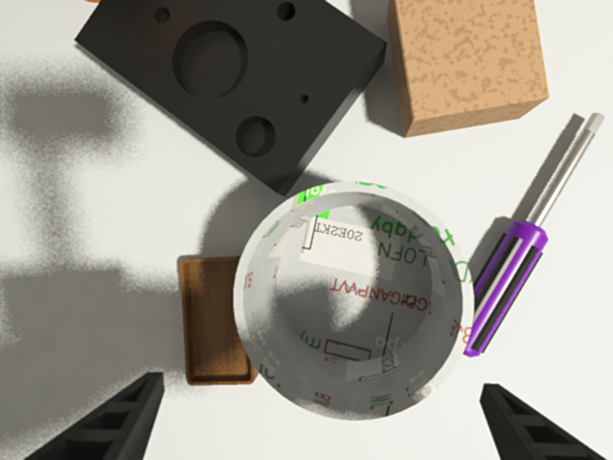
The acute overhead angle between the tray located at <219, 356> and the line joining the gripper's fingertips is 84 degrees.
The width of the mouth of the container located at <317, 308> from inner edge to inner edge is 9.0 cm.
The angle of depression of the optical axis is 83 degrees.
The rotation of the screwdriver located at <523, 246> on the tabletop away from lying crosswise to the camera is 60 degrees.
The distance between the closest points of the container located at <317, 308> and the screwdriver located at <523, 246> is 0.7 cm.
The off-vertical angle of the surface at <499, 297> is 82 degrees.
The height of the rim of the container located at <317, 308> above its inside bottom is 6.3 cm.
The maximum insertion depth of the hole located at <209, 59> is 1.3 cm.
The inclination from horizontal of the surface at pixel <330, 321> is 0 degrees.
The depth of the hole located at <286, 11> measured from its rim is 1.5 cm.
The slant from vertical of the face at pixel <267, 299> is 3 degrees.
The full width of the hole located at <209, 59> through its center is 4.1 cm.
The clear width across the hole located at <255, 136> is 2.1 cm.
